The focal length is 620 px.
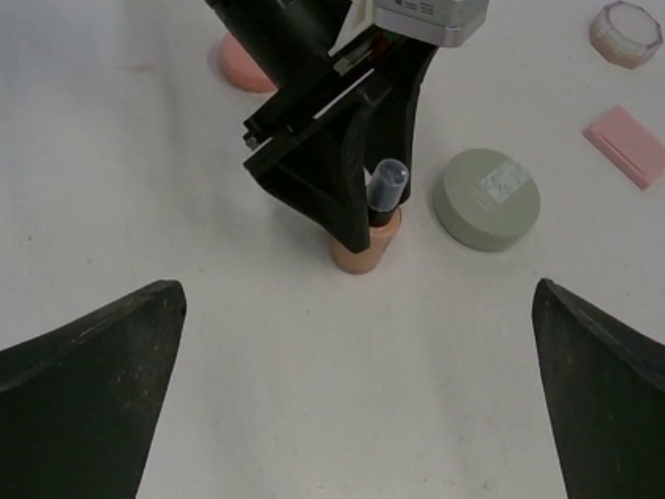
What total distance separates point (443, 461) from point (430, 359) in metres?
0.064

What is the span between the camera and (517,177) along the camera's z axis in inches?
17.75

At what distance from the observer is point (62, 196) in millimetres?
405

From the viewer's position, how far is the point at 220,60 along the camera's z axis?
486 millimetres

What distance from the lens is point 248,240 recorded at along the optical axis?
41.5cm

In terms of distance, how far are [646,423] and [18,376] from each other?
0.298 feet

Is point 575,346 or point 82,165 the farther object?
point 82,165

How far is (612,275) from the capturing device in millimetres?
461

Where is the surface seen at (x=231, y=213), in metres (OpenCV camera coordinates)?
(-0.067, -0.024, 0.423)

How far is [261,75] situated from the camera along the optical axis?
465 millimetres

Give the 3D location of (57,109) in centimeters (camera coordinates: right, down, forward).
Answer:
(-18.8, -9.6, 43.5)

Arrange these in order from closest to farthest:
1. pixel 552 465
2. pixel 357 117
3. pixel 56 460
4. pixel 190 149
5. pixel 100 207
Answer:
pixel 56 460, pixel 357 117, pixel 552 465, pixel 100 207, pixel 190 149

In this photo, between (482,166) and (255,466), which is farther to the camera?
(482,166)

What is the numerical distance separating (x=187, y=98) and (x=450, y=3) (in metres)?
0.269

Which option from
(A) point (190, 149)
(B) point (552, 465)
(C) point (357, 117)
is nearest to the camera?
(C) point (357, 117)

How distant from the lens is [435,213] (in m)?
0.456

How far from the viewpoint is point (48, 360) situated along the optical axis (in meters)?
0.100

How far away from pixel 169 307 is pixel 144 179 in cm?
29.4

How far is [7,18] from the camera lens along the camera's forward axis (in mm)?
464

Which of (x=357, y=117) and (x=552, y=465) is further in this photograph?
(x=552, y=465)

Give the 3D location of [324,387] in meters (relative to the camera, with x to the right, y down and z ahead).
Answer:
(-0.004, 0.083, 0.377)

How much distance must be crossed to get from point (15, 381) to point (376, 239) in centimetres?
30.9

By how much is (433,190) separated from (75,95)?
265 mm
